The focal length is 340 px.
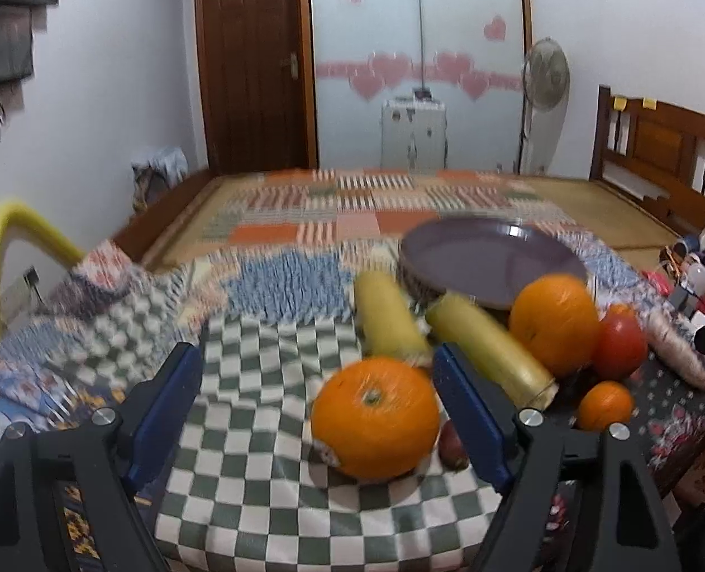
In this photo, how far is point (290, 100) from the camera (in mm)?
2382

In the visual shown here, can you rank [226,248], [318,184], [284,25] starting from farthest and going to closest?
1. [284,25]
2. [318,184]
3. [226,248]

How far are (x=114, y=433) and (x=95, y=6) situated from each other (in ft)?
6.417

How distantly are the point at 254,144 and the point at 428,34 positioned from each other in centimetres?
162.7

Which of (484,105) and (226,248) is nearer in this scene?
(226,248)

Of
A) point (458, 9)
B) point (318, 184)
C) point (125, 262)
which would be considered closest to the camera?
point (125, 262)

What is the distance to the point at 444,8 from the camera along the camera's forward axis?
5.216 feet

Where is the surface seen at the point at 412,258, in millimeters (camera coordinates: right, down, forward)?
(56, -25, 316)

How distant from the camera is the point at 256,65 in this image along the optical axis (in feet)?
7.238

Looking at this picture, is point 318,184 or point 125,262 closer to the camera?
point 125,262

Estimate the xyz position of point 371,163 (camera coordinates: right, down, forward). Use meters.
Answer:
(0.132, -0.799, 2.148)

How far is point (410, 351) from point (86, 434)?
0.171 metres

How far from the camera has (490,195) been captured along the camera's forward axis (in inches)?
44.27

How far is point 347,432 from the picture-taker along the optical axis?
138 mm

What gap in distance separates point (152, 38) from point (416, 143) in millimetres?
1844

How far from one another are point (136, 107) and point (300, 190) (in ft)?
4.296

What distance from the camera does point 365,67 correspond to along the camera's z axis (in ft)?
5.946

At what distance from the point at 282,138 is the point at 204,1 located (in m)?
1.411

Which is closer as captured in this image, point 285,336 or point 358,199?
point 285,336

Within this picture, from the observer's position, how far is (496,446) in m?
0.067

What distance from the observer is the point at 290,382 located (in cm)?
21.2

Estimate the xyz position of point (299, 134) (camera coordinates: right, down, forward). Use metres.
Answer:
(-0.408, -1.208, 2.537)

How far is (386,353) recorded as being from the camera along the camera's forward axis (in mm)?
204
